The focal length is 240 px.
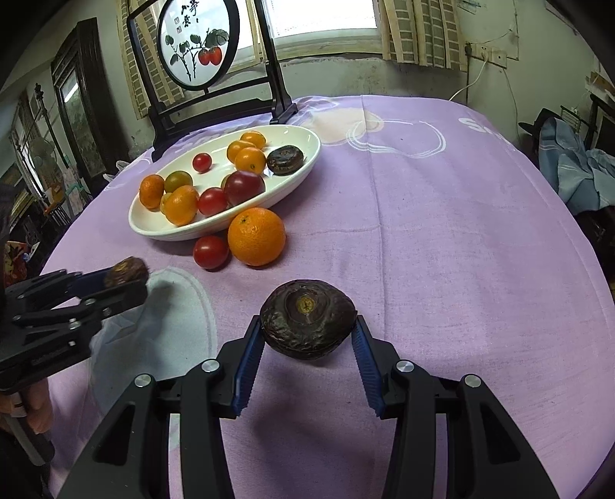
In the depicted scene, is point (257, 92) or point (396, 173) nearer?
point (396, 173)

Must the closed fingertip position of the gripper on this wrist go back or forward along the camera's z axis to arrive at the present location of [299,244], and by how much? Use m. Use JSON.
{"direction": "forward", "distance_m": 0.063}

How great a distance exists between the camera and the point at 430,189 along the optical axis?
0.682 feet

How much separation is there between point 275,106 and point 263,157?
221 millimetres

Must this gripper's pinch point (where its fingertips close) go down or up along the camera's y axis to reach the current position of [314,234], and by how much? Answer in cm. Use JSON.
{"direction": "up", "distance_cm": 5.9}

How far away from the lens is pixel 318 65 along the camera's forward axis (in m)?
0.770

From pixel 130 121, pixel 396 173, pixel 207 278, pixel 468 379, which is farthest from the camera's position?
pixel 130 121

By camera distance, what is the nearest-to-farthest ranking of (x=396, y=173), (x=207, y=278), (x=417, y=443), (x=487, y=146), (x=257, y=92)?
(x=417, y=443)
(x=207, y=278)
(x=396, y=173)
(x=487, y=146)
(x=257, y=92)

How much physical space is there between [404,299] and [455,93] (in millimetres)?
1109

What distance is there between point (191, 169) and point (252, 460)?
1.238ft

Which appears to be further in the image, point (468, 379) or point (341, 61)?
point (341, 61)

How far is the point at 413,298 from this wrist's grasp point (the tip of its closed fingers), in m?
0.070

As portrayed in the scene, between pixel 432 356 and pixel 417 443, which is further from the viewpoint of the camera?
pixel 432 356

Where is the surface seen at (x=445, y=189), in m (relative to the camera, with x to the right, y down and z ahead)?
(0.139, -0.074, 0.205)

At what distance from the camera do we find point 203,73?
35.7 cm

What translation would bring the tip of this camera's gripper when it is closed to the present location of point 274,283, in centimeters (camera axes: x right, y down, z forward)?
(-2.6, -2.0, 4.1)

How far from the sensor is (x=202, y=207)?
0.211 meters

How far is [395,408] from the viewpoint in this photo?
6.3 centimetres

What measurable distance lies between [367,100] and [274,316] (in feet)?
1.665

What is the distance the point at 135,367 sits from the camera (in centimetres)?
13.6

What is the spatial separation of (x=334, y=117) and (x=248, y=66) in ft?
2.728

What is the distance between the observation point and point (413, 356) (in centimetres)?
11.9

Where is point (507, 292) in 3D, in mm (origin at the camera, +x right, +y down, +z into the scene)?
(143, 22, 124)

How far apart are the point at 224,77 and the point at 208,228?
1.142 m

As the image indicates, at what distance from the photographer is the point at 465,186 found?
0.665 ft

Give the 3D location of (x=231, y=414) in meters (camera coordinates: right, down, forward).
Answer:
(-0.025, 0.050, 0.063)

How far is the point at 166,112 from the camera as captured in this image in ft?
1.431
